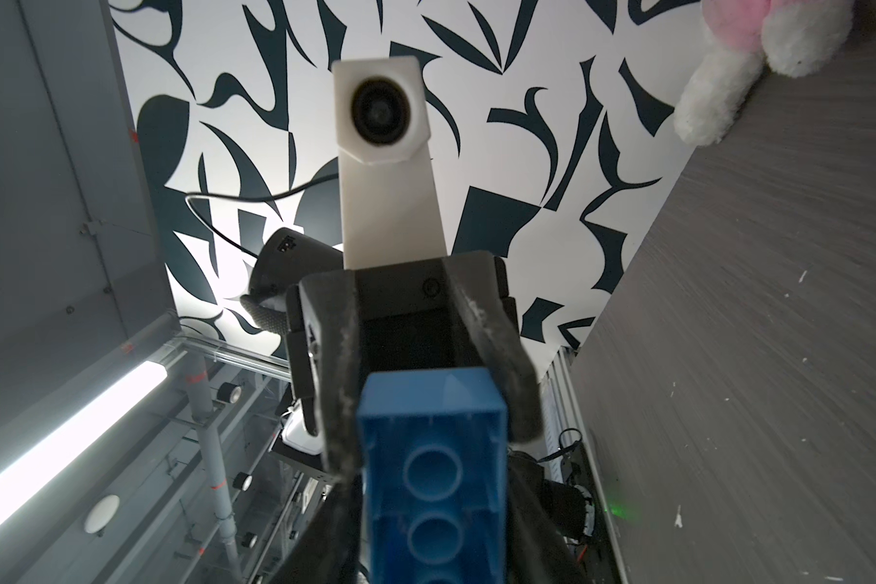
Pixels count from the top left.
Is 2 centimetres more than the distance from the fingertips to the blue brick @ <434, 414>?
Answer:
no
